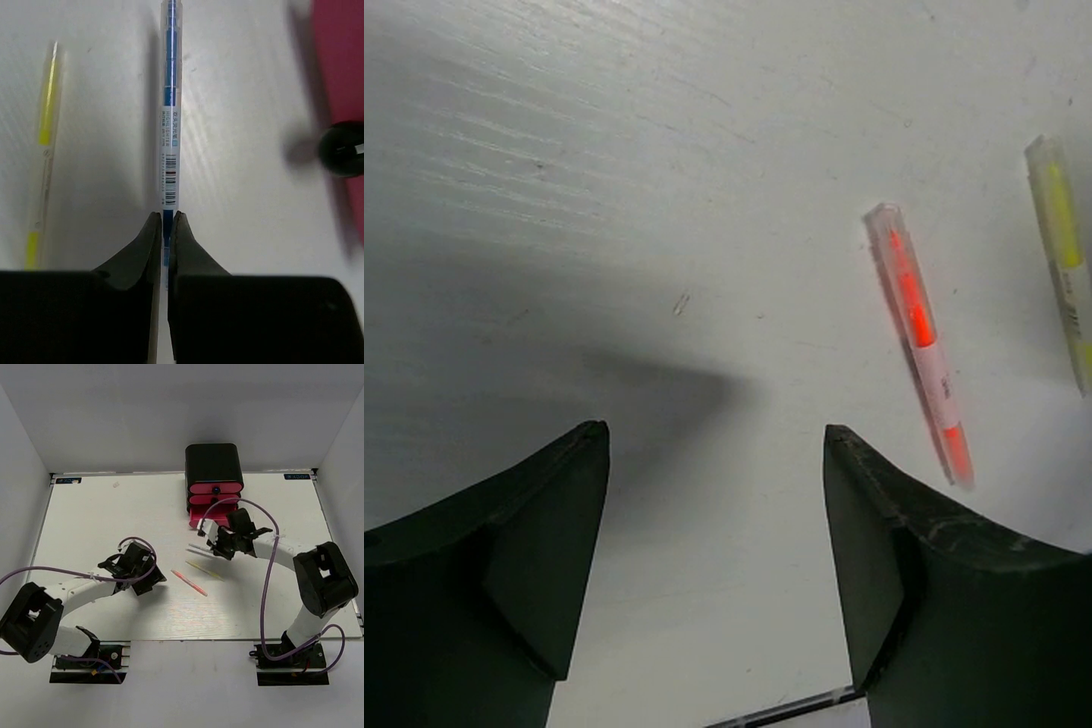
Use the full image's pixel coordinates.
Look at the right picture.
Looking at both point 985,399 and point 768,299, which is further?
point 985,399

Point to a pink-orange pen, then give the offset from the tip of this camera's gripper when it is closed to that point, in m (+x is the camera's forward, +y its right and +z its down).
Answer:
(922, 342), offset (0.056, 0.071, -0.026)

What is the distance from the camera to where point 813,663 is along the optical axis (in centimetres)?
29.2

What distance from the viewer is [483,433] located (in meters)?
0.146

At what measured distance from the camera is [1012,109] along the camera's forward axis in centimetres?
17.2

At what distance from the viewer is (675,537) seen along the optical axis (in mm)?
198

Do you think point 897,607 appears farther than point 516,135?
No

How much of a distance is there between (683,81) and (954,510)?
10.1cm

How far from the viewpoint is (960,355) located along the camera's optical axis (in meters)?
0.220

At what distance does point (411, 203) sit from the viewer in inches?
4.52

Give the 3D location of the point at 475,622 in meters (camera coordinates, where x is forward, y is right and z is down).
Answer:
(0.076, -0.033, 0.033)

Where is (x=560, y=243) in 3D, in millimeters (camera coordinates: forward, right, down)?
(132, -37, -27)

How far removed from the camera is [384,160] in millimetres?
109

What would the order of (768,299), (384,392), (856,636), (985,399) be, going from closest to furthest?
(856,636) < (384,392) < (768,299) < (985,399)

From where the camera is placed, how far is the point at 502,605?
84 millimetres

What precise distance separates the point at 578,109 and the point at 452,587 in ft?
0.303

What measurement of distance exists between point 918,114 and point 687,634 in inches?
7.76

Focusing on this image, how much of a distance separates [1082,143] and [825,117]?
0.342ft
